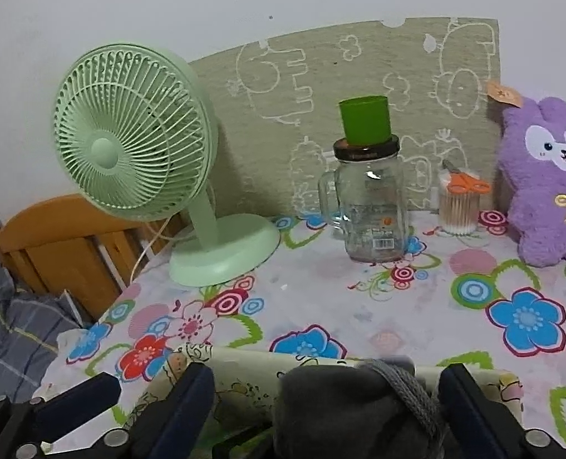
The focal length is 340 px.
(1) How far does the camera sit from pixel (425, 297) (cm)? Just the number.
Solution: 32.1
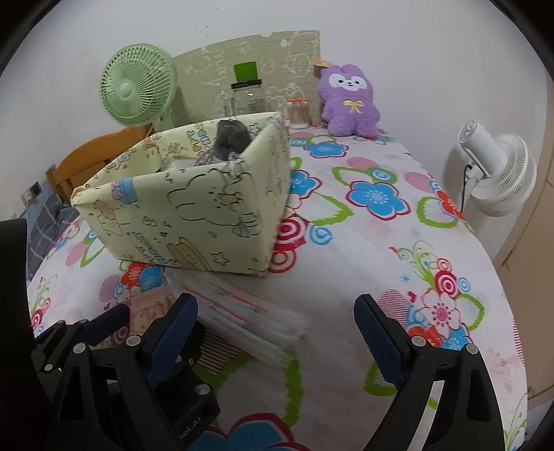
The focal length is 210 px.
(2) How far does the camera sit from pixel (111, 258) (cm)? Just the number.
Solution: 21.1
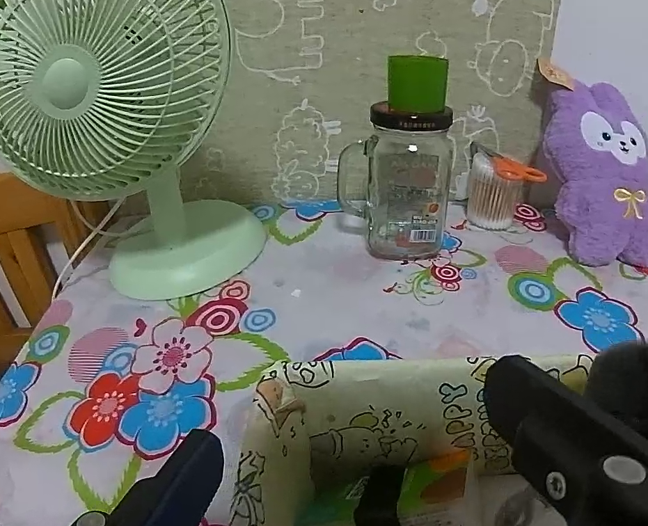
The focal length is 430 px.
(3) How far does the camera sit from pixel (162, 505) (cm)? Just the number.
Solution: 7.8
